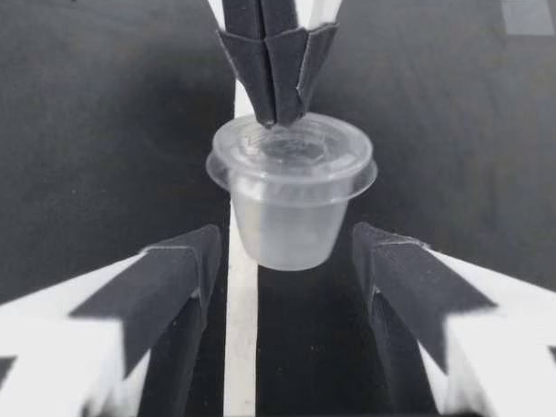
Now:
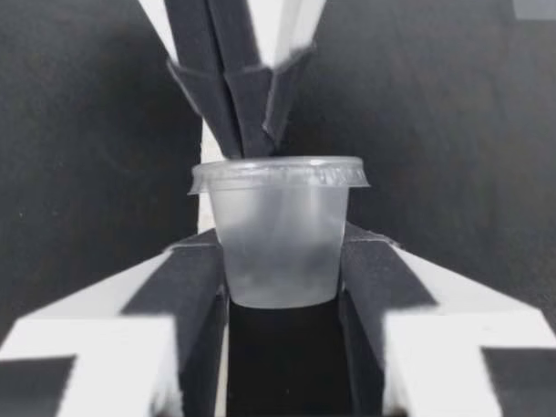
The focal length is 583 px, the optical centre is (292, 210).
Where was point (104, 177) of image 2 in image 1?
[147, 161]
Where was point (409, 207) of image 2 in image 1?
[417, 190]
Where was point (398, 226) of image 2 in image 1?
[407, 206]
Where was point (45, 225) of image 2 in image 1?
[94, 201]
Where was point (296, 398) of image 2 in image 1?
[317, 354]
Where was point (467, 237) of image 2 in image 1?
[468, 216]
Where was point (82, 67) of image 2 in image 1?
[129, 69]
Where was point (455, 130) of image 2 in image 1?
[456, 125]
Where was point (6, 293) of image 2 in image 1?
[58, 259]
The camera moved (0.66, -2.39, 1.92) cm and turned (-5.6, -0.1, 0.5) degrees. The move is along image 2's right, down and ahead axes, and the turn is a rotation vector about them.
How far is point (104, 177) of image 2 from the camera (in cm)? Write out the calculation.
In image 1: (147, 161)
Lens distortion: small
With the camera's turn undone = (147, 161) rotated by (5.6, 0.1, -0.5) degrees = (146, 104)
Parallax in y = 104 - 177 = -73 px
Pixels from centre = 104 - 210 = -106 px
Depth = (focal length × move down - pixels from centre × move ahead) / parallax = (583 × (-2.39) - (-106) × 1.92) / (-73) = (-1393.37 - (-203.52)) / (-73) = -1189.85 / (-73) = 16.3 cm
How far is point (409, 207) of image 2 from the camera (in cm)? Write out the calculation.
In image 1: (417, 190)
Lens distortion: small
With the camera's turn undone = (417, 190) rotated by (5.6, 0.1, -0.5) degrees = (419, 131)
Parallax in y = 131 - 207 = -76 px
Pixels from centre = 131 - 210 = -79 px
Depth = (focal length × move down - pixels from centre × move ahead) / parallax = (583 × (-2.39) - (-79) × 1.92) / (-76) = (-1393.37 - (-151.68)) / (-76) = -1241.69 / (-76) = 16.3 cm
